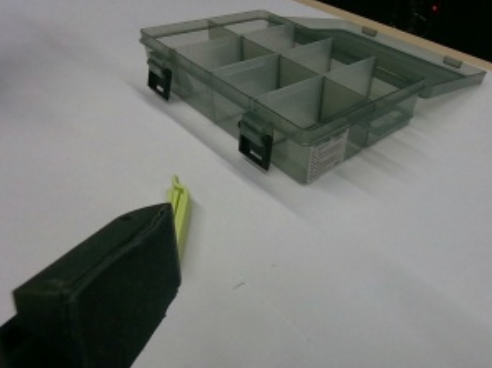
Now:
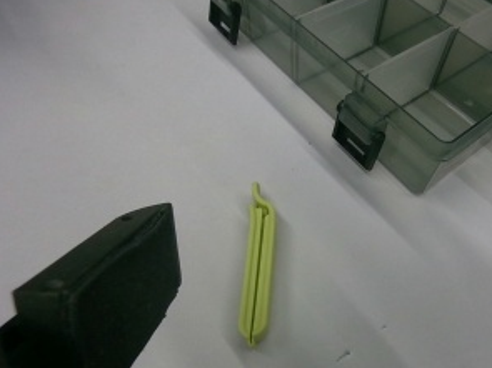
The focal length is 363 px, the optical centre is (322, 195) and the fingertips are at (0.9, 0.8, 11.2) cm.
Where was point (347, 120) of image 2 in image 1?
[246, 133]
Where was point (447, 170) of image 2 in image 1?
[326, 167]
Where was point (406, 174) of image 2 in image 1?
[295, 171]
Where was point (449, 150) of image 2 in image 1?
[313, 139]
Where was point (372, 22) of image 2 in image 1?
[271, 81]
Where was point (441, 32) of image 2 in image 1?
[311, 78]
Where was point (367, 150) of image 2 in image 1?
[262, 153]
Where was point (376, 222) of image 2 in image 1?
[271, 203]
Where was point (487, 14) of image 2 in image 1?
[346, 70]
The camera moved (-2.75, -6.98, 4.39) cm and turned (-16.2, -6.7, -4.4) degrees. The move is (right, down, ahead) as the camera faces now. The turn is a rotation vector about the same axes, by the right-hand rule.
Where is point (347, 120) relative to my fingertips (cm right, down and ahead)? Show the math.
Same point in image 1: (246, 133)
Lens distortion: small
With the camera's turn undone = (246, 133) rotated by (16.2, 6.7, 4.4) degrees = (294, 16)
Shift in y = 16 - 120 = -104 px
Pixels from centre = 16 - 195 = -179 px
Depth = (focal length × move down - pixels from centre × move ahead) / shift = (363 × (-6.98) - (-179) × 4.39) / (-104) = (-2533.74 - (-785.81)) / (-104) = -1747.93 / (-104) = 16.8 cm
Right of the camera = (x - centre x) × depth / focal length = (347 - 322) × 16.8 / 363 = 1.2 cm
Down from the camera = (y - centre y) × depth / focal length = (120 - 195) × 16.8 / 363 = -3.5 cm
Offset = (right, down, depth) - fingertips = (1.2, -3.5, 16.8) - (0.9, 0.8, 11.2) = (0.3, -4.3, 5.6) cm
If I closed now, would that point be between the fingertips? no
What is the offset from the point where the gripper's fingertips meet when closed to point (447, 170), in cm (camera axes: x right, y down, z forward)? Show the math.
Same point in image 1: (326, 167)
Lens distortion: small
With the camera's turn undone = (326, 167) rotated by (16.2, 6.7, 4.4) degrees = (377, 60)
Shift in y = 60 - 170 = -110 px
Pixels from centre = 60 - 195 = -135 px
Depth = (focal length × move down - pixels from centre × move ahead) / shift = (363 × (-6.98) - (-135) × 4.39) / (-110) = (-2533.74 - (-592.65)) / (-110) = -1941.09 / (-110) = 17.6 cm
Right of the camera = (x - centre x) × depth / focal length = (447 - 322) × 17.6 / 363 = 6.1 cm
Down from the camera = (y - centre y) × depth / focal length = (170 - 195) × 17.6 / 363 = -1.2 cm
Offset = (right, down, depth) - fingertips = (6.1, -1.2, 17.6) - (0.9, 0.8, 11.2) = (5.2, -2.0, 6.4) cm
If I closed now, would that point be between the fingertips? no
